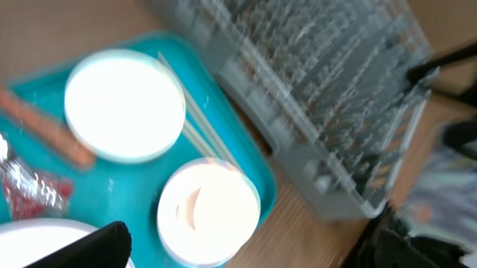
In the left-right direction, the teal tray near 118,189 is displaced from the claw by 15.7 cm to the left.
In the pointing direction, the distance still to close between the jaws and the teal tray near 118,189 is 17.3 cm.
